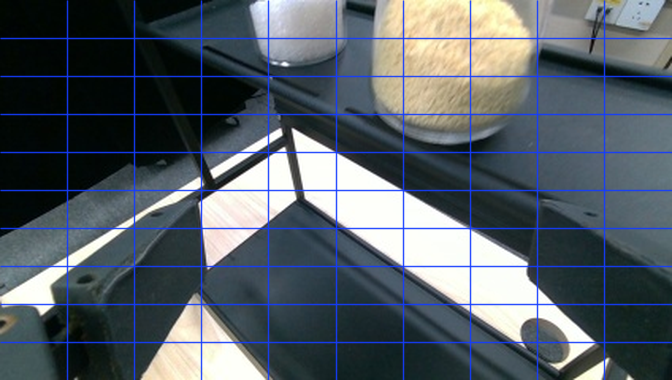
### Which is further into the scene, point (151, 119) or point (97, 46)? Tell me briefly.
It's point (151, 119).

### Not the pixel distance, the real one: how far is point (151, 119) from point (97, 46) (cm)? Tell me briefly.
~31.7 cm

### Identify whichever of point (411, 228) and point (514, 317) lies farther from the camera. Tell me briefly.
Point (411, 228) is the more distant one.

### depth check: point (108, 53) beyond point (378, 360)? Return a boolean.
True

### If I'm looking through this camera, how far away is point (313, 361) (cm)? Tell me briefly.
36.1 cm from the camera.

